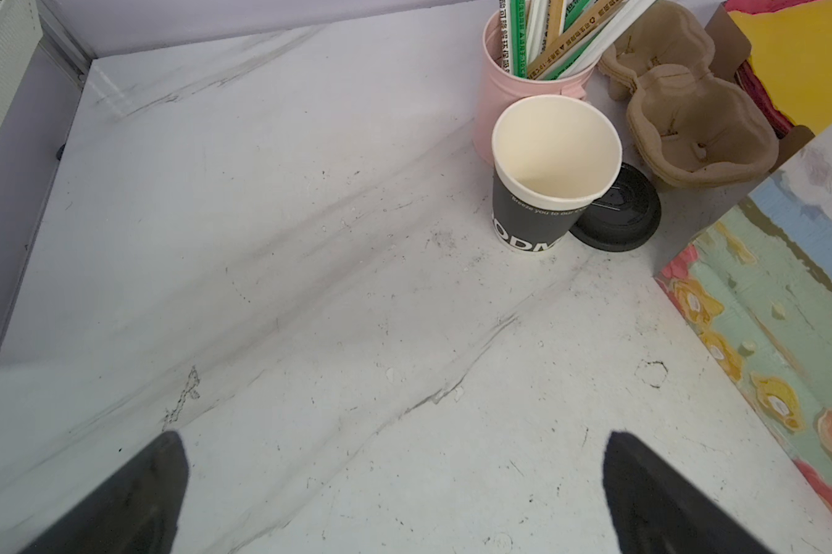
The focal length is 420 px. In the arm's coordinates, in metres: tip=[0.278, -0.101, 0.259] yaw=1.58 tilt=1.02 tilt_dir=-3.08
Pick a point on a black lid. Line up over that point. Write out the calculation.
Black lid: at (618, 222)
Where the gripper would land: (423, 485)
Error right in the image ~ 0.178 m
Error up in the image ~ 0.183 m
Image right, in the arm's axes = (cos(yaw), sin(yaw)) = (cos(1.58), sin(1.58)) = (-0.009, 1.000)
Image up, in the arm's axes = (-sin(yaw), cos(yaw)) = (-1.000, -0.009)
Move = error right * image right + error up * image up = 0.178 * (-0.009, 1.000) + 0.183 * (-1.000, -0.009) = (-0.185, 0.176) m
New position = tip + move = (0.278, -0.101) + (-0.185, 0.176) = (0.093, 0.075) m
Length of the move = sqrt((-0.185)**2 + 0.176**2) = 0.255 m
Lined up before the move (within 0.02 m)? 0.255 >= 0.02, so no
